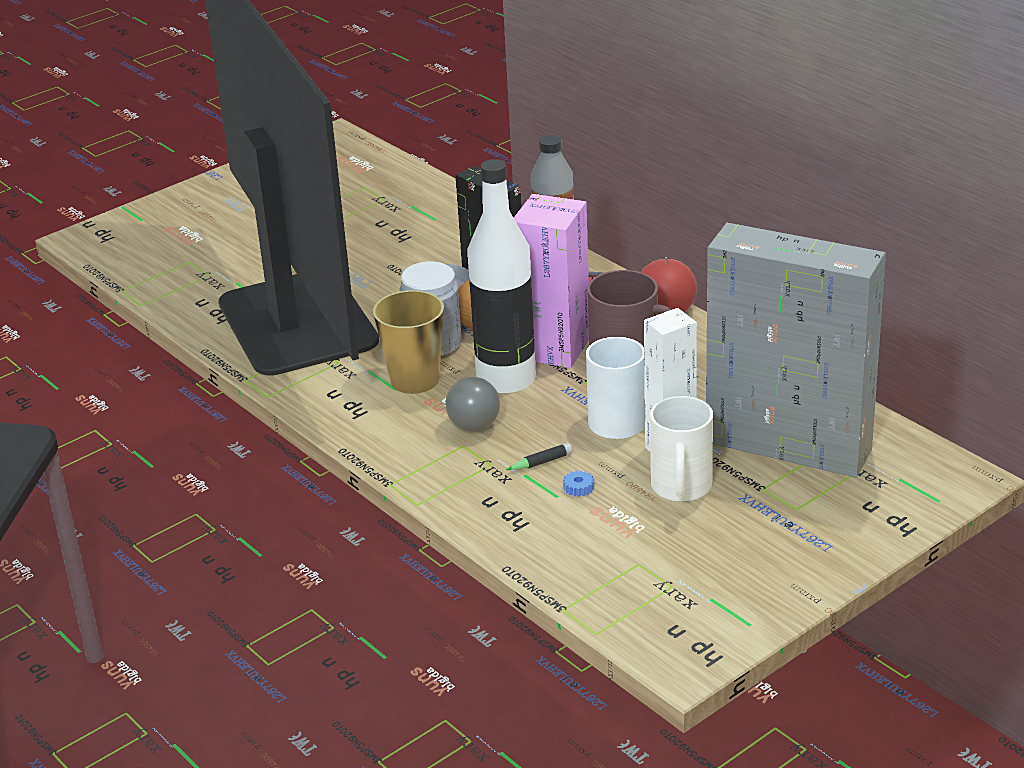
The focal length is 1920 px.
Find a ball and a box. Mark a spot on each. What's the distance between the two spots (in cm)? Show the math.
Ball: at (472, 404), depth ≈ 229.8 cm
Box: at (557, 276), depth ≈ 237.5 cm
Difference across the image ≈ 18.9 cm
Depth difference = 237.5 - 229.8 = 7.7 cm
Distance = sqrt(difference across the image^2 + depth difference^2) = sqrt(18.9^2 + 7.7^2) = 20.4 cm
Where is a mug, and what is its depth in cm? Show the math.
Location: (681, 448)
Opposite edges: (650, 448), (712, 448)
Apparent size = 712 - 650 = 62 px
True size ≈ 7.0 cm
Distance from the camera = focal length * true size / apparent size = 1920 * 7.0 / 62 = 216.8 cm
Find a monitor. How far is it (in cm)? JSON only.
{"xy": [284, 200], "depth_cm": 242.8}
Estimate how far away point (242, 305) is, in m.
2.594
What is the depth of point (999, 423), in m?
2.709
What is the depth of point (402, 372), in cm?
239.5
